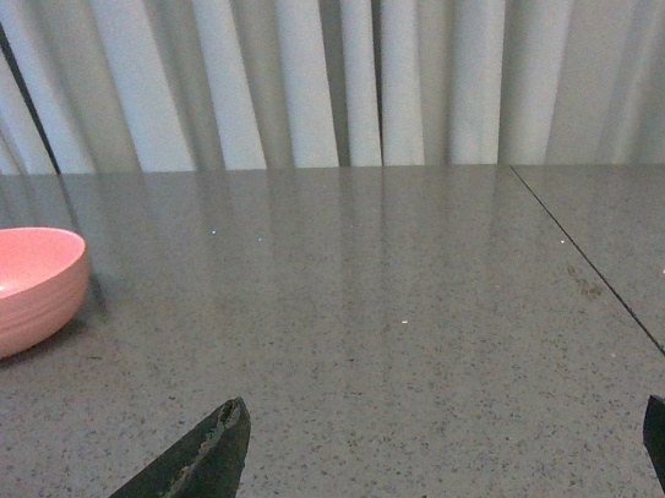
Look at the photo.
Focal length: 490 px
How far must you still advance to be level with the bowl @ (50, 296)? Around 19.0 cm forward.
Is the target, the bowl @ (50, 296), left or right of where the fingers are? From what I can see, left.
